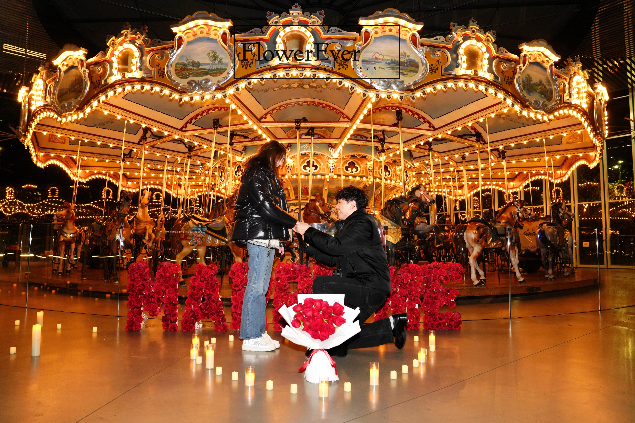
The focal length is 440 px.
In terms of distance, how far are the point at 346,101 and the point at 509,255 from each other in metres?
4.35

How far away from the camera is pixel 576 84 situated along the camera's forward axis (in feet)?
25.5

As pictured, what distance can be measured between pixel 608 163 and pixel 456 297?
13273 millimetres

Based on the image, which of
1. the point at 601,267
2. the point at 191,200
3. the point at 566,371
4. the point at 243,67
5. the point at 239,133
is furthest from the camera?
the point at 191,200

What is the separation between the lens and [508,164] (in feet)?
46.3

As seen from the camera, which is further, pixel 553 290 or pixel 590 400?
pixel 553 290

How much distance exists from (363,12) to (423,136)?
9279mm

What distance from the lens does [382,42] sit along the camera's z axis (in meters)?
6.30

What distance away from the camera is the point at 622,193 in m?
16.0

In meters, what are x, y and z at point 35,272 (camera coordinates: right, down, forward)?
(-4.69, 1.01, 7.39)

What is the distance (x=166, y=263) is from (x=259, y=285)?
1520 millimetres

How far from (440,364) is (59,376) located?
268 cm

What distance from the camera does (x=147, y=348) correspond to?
12.5 feet

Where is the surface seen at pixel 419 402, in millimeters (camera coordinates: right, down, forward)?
(583, 1094, 2541)

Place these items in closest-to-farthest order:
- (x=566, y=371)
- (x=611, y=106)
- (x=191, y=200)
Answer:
(x=566, y=371)
(x=611, y=106)
(x=191, y=200)

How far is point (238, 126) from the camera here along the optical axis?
9852mm

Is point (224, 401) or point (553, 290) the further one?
point (553, 290)

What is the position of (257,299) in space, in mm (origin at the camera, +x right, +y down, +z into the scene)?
(-501, 736, 3684)

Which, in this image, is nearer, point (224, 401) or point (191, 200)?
point (224, 401)

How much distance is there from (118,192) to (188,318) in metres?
5.57

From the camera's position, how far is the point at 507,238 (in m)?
8.25

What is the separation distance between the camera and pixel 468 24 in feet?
21.5

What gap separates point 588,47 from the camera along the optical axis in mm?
15391
